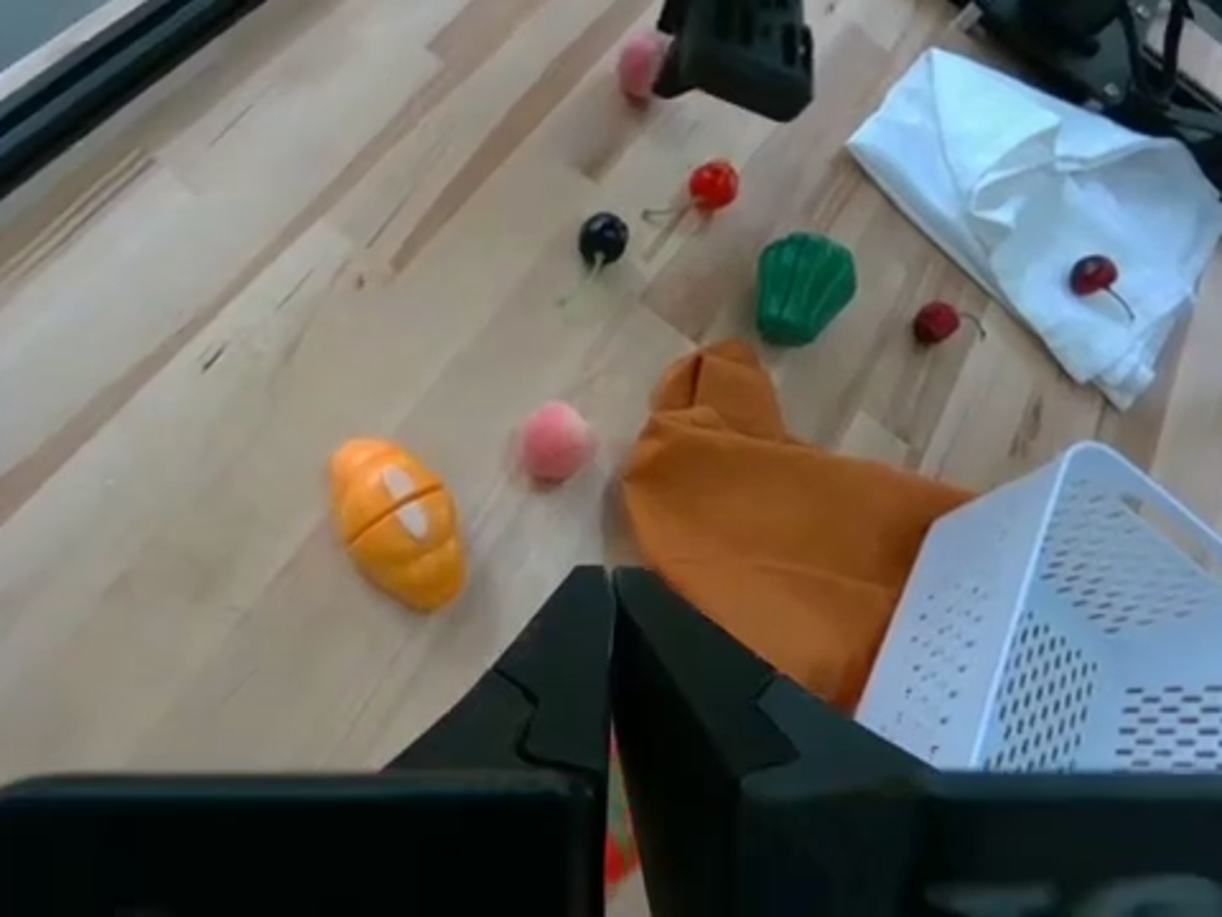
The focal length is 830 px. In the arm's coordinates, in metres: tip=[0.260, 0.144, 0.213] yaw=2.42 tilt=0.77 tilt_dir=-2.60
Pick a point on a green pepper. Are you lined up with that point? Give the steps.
Green pepper: pixel (805, 266)
Where the gripper would land if lowered vertically: (408, 729)
Gap right in the picture ≈ 0.173 m
Gap up in the picture ≈ 0.216 m
Picture right, in the arm's axes = (cos(yaw), sin(yaw)) = (cos(2.42), sin(2.42)) = (-0.751, 0.661)
Picture up, in the arm's axes = (-sin(yaw), cos(yaw)) = (-0.661, -0.751)
Move = gap right * picture right + gap up * picture up = 0.173 * (-0.751, 0.661) + 0.216 * (-0.661, -0.751) = (-0.273, -0.048) m
Goal = tip + move = (0.260, 0.144) + (-0.273, -0.048) = (-0.013, 0.096) m
Length of the move = sqrt((-0.273)^2 + (-0.048)^2) = 0.277 m
Lined up (within 0.02 m)? 0.277 >= 0.02, so no
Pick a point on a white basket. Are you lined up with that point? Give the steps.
White basket: pixel (1098, 648)
Where the gripper would land if lowered vertically: (408, 729)
Gap right in the picture ≈ 0.345 m
Gap up in the picture ≈ 0.045 m
Picture right, in the arm's axes = (cos(yaw), sin(yaw)) = (cos(2.42), sin(2.42)) = (-0.751, 0.661)
Picture up, in the arm's axes = (-sin(yaw), cos(yaw)) = (-0.661, -0.751)
Move = gap right * picture right + gap up * picture up = 0.345 * (-0.751, 0.661) + 0.045 * (-0.661, -0.751) = (-0.289, 0.194) m
Goal = tip + move = (0.260, 0.144) + (-0.289, 0.194) = (-0.029, 0.338) m
Length of the move = sqrt((-0.289)^2 + 0.194^2) = 0.348 m
Lined up (within 0.02 m)? 0.348 >= 0.02, so no
